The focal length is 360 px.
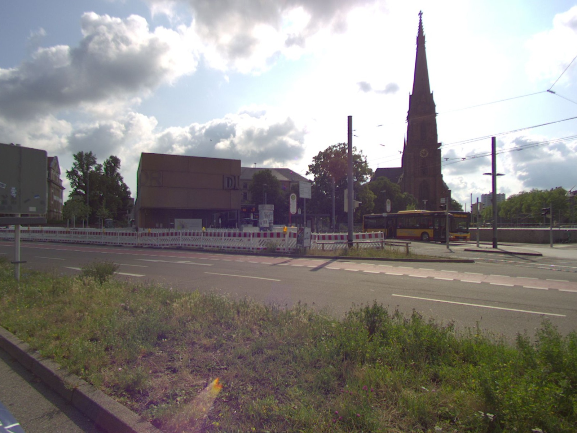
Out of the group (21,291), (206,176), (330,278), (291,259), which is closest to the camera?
(21,291)

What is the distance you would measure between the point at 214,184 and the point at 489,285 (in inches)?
1069

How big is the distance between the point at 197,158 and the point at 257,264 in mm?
21488

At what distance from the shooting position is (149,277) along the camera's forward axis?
419 inches

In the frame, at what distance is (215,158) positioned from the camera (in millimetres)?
33430

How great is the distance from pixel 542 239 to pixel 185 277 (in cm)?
3523

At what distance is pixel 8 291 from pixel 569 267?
58.8 ft

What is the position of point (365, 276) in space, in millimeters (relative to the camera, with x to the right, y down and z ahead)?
(2244, 1714, 10748)

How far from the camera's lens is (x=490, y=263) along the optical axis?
15.7 metres

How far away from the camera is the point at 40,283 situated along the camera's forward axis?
7969 millimetres

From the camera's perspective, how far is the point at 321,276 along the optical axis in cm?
1067

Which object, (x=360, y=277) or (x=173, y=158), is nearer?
(x=360, y=277)

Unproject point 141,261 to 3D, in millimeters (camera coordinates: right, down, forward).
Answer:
(-6483, 1902, 15523)

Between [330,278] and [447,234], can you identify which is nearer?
[330,278]

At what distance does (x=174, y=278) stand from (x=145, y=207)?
73.1 ft

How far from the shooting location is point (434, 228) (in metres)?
32.1

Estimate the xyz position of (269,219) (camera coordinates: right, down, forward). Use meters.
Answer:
(-1.37, 0.23, 25.45)

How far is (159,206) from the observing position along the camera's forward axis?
31163mm

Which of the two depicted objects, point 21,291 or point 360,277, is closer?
point 21,291

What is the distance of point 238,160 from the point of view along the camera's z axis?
34.3 meters

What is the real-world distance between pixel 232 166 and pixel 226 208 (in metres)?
4.01

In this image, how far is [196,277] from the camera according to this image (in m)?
10.7

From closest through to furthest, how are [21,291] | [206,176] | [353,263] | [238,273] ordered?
[21,291] < [238,273] < [353,263] < [206,176]
